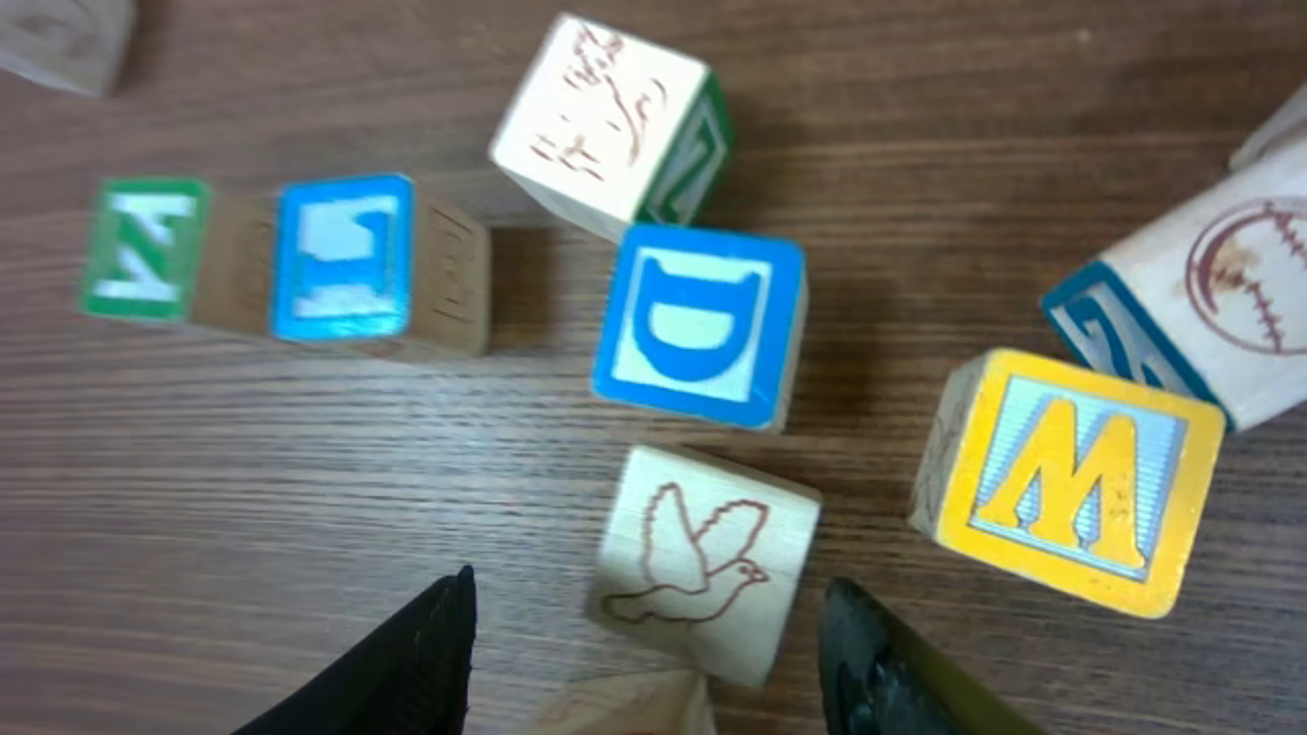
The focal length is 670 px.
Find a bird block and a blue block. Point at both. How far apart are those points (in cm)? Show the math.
Bird block: at (703, 552), depth ≈ 10.2 cm
Blue block: at (350, 258), depth ≈ 12.5 cm
Offset across the image ≈ 8.1 cm
Depth offset = 12.5 − 10.2 = 2.3 cm
Total distance = √(offset across the image² + depth offset²) = √(8.1² + 2.3²) = 8.4 cm
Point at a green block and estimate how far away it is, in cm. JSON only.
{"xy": [141, 248], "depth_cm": 13.9}
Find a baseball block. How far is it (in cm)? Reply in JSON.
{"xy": [1226, 286], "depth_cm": 8.9}
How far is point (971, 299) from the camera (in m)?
0.126
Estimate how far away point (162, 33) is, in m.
0.191
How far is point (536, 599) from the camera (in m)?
0.140
